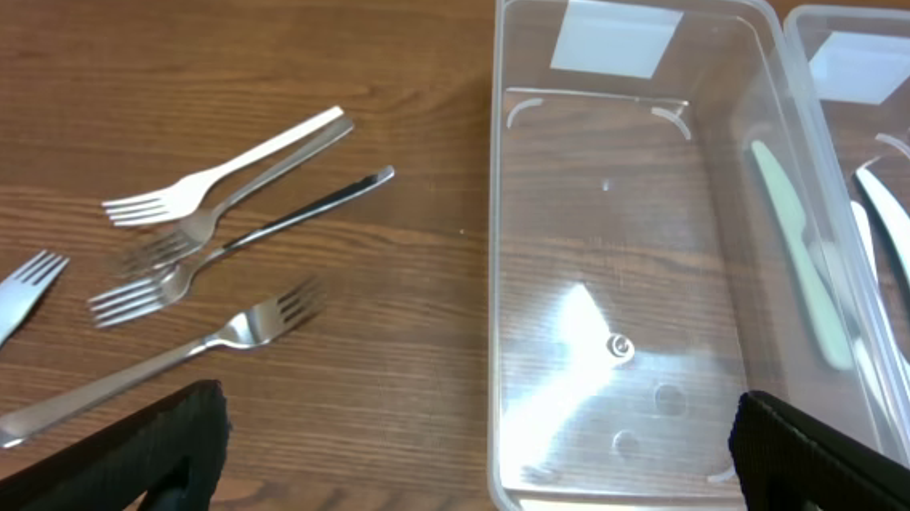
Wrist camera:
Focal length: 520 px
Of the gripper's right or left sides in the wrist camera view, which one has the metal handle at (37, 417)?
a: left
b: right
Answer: a: left
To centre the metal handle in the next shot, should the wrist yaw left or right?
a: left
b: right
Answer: a: left
